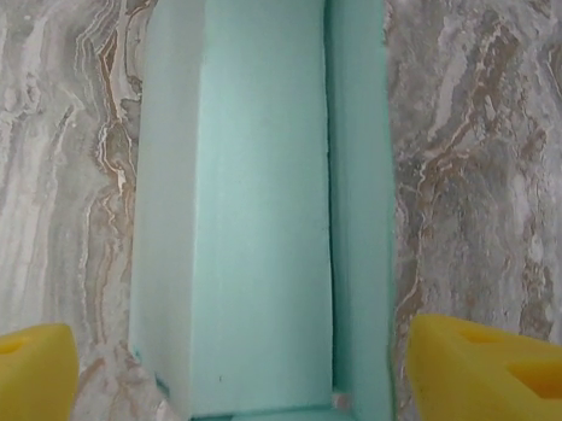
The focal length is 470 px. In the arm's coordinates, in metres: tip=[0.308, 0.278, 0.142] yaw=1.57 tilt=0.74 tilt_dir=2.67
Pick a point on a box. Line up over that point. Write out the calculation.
Box: at (262, 307)
Going straight down, the gripper lands at: (203, 326)
Error right in the image ≈ 0.015 m
Error up in the image ≈ 0.004 m
Image right, in the arm's axes = (cos(yaw), sin(yaw)) = (cos(1.57), sin(1.57)) = (0.001, 1.000)
Image up, in the arm's axes = (-sin(yaw), cos(yaw)) = (-1.000, 0.001)
Move = error right × image right + error up × image up = 0.015 × (0.001, 1.000) + 0.004 × (-1.000, 0.001) = (-0.004, 0.015) m
New position = tip + move = (0.308, 0.278) + (-0.004, 0.015) = (0.304, 0.293) m
Length of the move = √((-0.004)² + 0.015²) = 0.016 m
Lined up before moving (within 0.02 m)? 0.016 < 0.02, so yes
